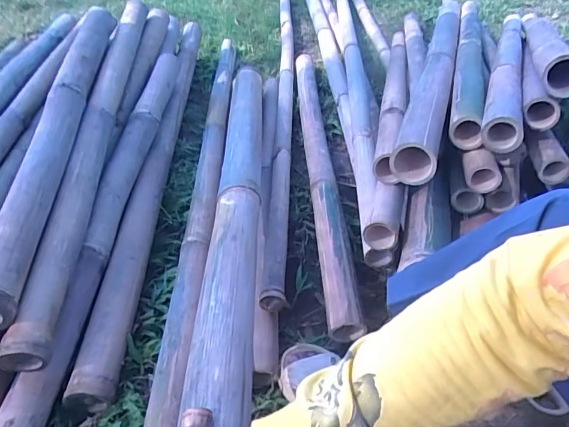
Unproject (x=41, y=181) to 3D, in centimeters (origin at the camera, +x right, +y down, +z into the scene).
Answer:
(-43.3, -5.8, 80.3)

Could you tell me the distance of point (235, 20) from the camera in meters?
2.275

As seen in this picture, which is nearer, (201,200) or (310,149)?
(201,200)

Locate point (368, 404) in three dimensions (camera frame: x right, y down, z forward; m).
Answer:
(0.058, 0.130, 0.299)

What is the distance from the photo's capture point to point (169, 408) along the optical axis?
0.651 meters

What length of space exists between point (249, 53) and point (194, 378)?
1.669 m

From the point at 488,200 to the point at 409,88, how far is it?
431 mm

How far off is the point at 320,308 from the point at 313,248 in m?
0.167

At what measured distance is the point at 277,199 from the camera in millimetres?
1015

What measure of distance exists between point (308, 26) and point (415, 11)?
1.511 ft

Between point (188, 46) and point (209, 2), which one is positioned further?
point (209, 2)

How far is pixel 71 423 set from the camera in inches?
27.78

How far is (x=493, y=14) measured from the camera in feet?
5.451

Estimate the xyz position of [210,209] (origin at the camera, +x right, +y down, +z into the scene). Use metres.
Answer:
(-0.166, -0.008, 1.006)

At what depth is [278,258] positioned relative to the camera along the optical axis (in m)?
0.846

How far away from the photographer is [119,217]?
36.76 inches

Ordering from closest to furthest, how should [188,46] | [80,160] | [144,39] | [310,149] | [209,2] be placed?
[80,160] < [310,149] < [144,39] < [188,46] < [209,2]

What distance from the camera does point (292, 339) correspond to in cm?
84.0

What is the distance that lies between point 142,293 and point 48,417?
273mm

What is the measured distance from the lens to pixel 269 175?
1142 mm

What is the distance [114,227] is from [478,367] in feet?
2.604

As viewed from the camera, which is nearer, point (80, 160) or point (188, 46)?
point (80, 160)

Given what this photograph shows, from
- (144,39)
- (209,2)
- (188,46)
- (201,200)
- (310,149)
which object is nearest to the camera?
(201,200)
